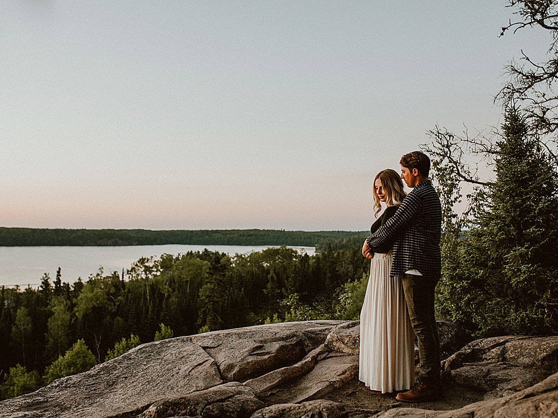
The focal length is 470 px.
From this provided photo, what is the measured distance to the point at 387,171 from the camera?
5818 mm

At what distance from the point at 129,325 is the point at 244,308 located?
16.5m

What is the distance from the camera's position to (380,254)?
19.3 ft

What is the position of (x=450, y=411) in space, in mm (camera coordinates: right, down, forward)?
(1476, 1750, 4092)

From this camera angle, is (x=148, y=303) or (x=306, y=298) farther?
(x=148, y=303)

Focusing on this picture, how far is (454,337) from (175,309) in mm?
60912

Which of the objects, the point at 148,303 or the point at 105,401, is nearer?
the point at 105,401

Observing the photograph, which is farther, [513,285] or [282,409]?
[513,285]

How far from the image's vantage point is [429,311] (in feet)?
18.2

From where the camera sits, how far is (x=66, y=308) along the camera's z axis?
63914 millimetres

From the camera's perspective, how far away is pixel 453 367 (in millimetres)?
6848

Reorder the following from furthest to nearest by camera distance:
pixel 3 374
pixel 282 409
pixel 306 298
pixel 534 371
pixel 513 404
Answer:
pixel 3 374
pixel 306 298
pixel 534 371
pixel 282 409
pixel 513 404

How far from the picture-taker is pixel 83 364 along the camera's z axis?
42365 millimetres

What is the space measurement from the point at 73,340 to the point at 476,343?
6218 cm

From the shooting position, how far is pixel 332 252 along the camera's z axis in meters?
78.3

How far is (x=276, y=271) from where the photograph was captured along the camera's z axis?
79.5 metres

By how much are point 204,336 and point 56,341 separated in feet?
193

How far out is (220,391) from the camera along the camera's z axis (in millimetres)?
5720

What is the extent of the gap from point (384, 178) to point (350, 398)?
109 inches

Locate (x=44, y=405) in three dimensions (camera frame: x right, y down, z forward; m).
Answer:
(-3.48, 2.91, 6.97)

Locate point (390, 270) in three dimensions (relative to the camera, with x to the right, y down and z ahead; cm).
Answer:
(135, 75, 574)

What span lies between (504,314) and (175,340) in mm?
6049

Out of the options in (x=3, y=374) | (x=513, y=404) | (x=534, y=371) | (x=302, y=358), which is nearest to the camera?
(x=513, y=404)
